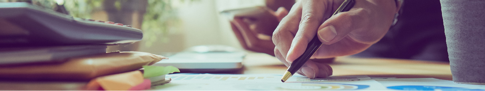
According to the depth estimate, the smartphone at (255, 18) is 0.725 meters from the camera.
